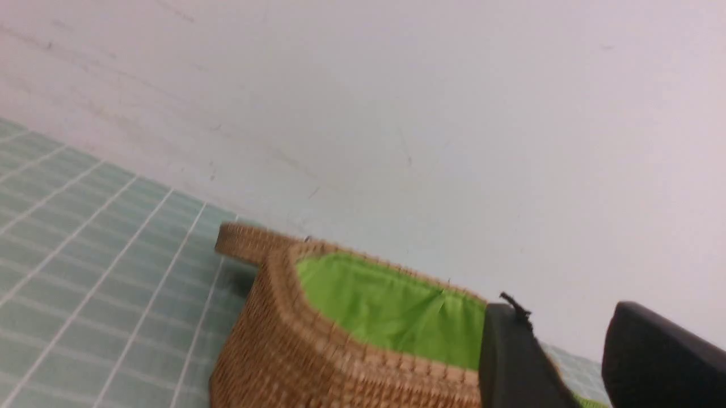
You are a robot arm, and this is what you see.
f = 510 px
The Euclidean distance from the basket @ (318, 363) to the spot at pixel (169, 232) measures 0.38 meters.
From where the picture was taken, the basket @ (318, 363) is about 0.31 meters away.
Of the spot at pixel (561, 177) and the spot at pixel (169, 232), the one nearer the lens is the spot at pixel (169, 232).
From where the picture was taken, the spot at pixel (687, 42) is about 0.68 meters away.
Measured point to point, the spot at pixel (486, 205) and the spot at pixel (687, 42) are 0.34 meters apart.
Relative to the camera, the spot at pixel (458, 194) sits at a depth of 0.73 meters.
